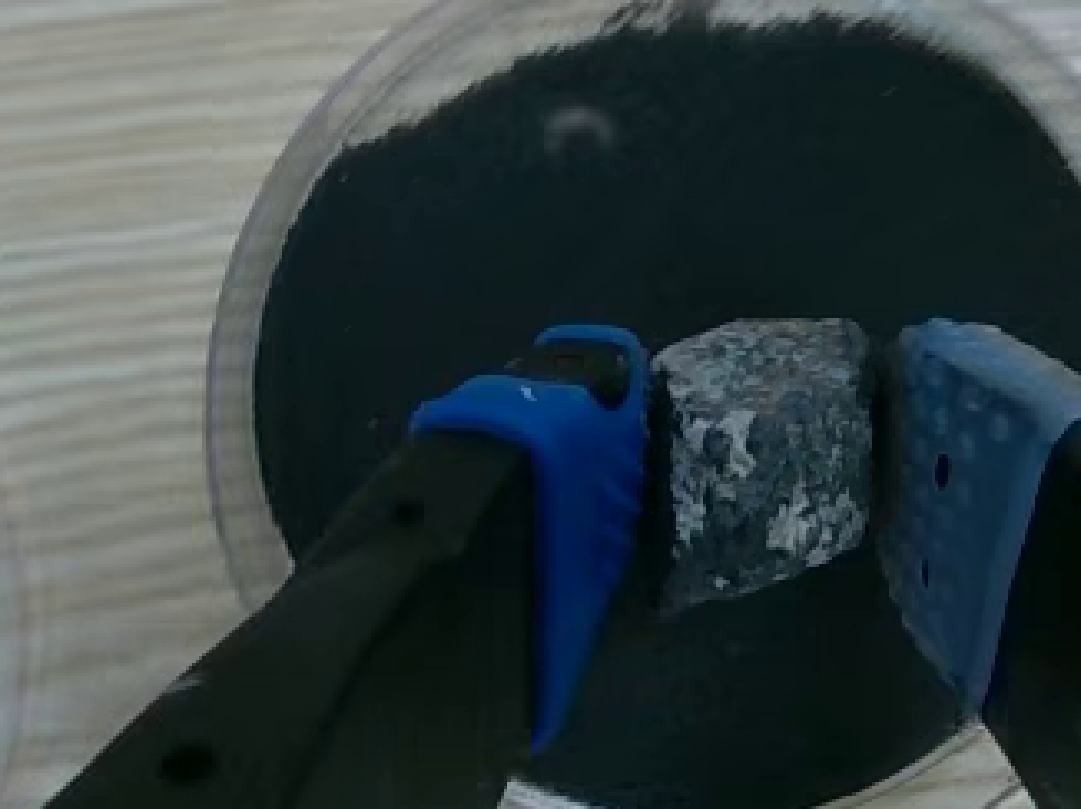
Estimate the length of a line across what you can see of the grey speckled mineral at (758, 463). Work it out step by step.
Real span ≈ 2.3 cm
Endpoints: (657, 467), (869, 460)
Span in pixels = sqrt((869 - 657)^2 + (467 - 460)^2) = 212 px
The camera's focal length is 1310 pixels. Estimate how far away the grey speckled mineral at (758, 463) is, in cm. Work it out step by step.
Distance from the camera = focal length * real span / span in pixels = 1310 * 2.3 / 212 = 14.2 cm
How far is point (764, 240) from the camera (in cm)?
12.6
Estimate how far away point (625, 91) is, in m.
0.124
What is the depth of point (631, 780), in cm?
13.4
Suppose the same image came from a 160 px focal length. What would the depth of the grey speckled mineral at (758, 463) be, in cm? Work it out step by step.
Distance from the camera = focal length * real span / span in pixels = 160 * 2.3 / 212 = 1.7 cm
